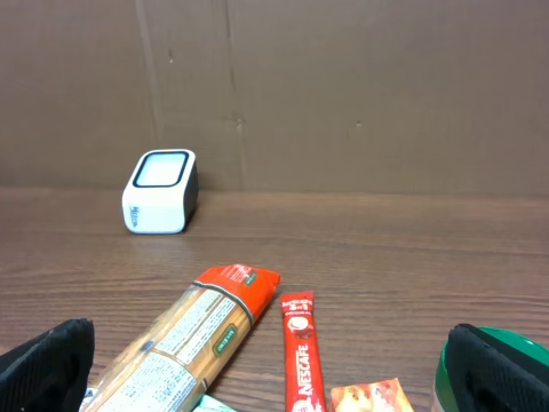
From the red Nescafe stick @ [301, 355], how far is the long pasta packet @ [189, 341]?
=> 3.7 inches
Ignore everything else; how wide is the white barcode scanner?
=> 4.2 inches
Seen from the camera, which is farther off, the long pasta packet or the white barcode scanner?
=> the white barcode scanner
